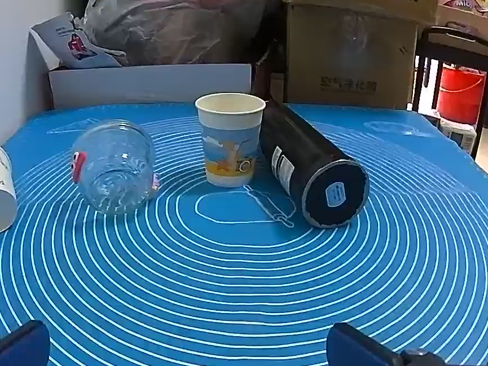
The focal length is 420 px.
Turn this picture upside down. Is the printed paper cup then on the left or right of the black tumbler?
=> Right.
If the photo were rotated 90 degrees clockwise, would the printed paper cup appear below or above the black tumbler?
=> Above.
